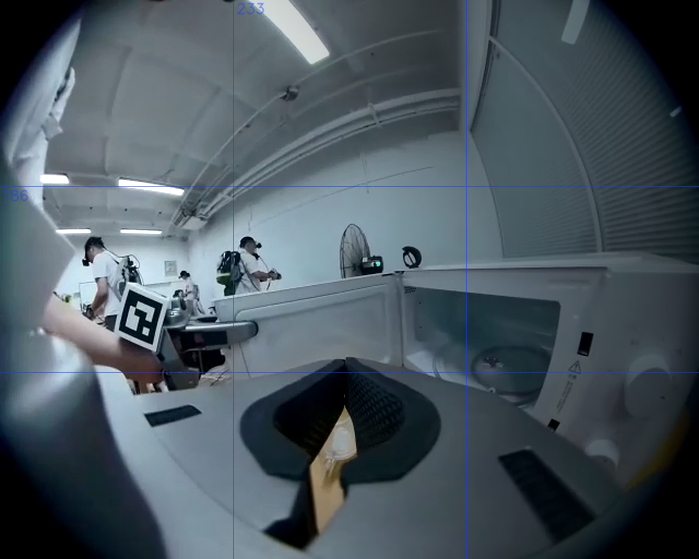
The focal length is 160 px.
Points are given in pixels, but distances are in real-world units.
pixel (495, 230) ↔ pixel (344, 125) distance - 2.07 metres
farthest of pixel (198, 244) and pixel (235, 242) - Pixel (198, 244)
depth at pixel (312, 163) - 2.35 metres
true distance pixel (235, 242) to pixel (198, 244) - 2.39 metres
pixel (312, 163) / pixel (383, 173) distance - 1.22 metres
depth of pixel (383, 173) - 1.91 metres
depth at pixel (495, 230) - 1.31 metres
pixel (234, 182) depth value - 2.36 metres
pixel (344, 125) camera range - 1.58 metres
